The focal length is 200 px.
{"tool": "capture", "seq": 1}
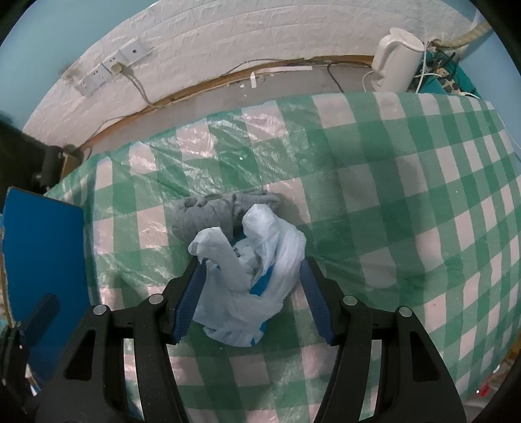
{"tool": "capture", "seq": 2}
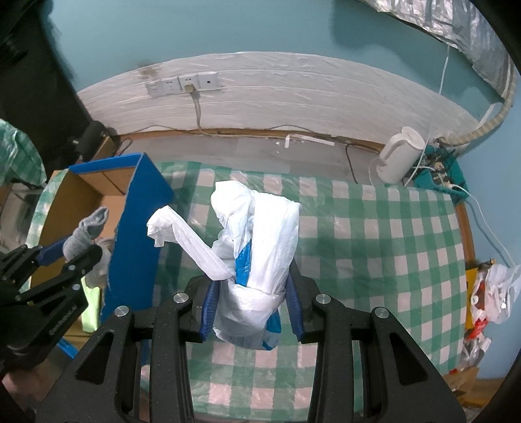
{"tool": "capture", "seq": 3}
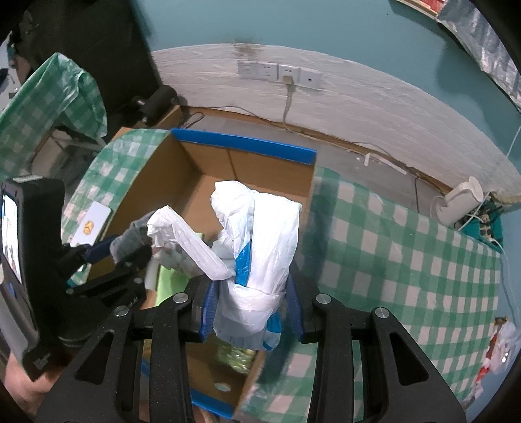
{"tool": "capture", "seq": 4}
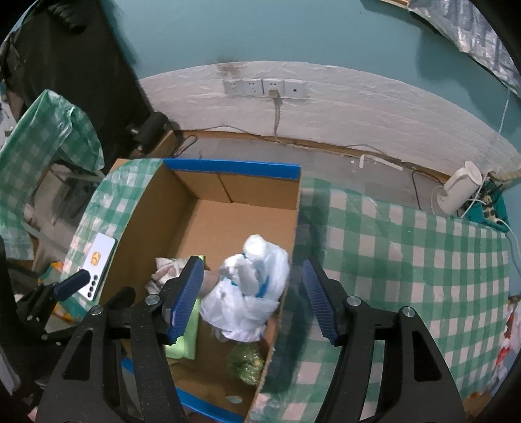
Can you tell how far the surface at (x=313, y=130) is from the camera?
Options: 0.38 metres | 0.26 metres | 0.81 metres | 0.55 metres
0.81 metres
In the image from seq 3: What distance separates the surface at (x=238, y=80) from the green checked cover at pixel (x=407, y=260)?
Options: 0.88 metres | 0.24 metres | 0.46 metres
0.88 metres
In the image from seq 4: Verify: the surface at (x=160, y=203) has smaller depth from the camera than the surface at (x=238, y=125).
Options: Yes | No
Yes
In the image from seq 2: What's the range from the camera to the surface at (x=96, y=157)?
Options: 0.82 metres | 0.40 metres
0.82 metres
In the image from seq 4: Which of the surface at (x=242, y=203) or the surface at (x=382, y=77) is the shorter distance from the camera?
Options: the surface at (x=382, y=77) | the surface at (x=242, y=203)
the surface at (x=242, y=203)
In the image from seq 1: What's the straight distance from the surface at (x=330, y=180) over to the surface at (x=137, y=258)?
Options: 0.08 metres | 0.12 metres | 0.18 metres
0.18 metres
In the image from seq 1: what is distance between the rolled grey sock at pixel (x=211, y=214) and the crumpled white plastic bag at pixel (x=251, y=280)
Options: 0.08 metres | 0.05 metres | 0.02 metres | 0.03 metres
0.05 metres
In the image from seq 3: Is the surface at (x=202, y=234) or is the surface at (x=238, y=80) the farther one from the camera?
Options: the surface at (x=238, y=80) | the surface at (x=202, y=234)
the surface at (x=238, y=80)
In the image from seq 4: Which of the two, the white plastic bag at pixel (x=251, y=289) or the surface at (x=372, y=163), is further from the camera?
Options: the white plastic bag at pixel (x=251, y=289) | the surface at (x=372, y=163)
the surface at (x=372, y=163)
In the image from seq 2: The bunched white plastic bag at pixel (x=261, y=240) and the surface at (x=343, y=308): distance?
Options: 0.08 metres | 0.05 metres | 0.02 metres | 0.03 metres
0.05 metres
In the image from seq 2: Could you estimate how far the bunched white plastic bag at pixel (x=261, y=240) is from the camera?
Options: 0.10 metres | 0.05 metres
0.10 metres
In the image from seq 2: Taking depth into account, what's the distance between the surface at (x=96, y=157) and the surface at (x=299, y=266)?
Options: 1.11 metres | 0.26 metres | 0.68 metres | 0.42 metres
1.11 metres
